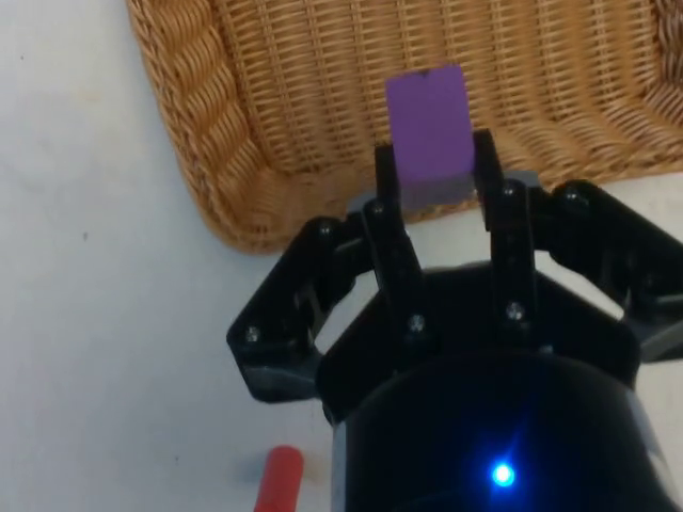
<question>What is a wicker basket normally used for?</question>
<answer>Holding or carrying things</answer>
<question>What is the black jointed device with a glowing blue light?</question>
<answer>A robot gripper</answer>
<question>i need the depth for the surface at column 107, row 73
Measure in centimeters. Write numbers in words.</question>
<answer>Thirty-nine centimetres.</answer>
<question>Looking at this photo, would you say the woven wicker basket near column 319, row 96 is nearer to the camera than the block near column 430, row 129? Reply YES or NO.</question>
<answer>NO.</answer>
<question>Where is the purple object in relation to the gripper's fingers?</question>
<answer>The purple object is held between the gripper's two fingers.</answer>
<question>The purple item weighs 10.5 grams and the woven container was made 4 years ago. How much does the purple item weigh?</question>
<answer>10.5 grams</answer>
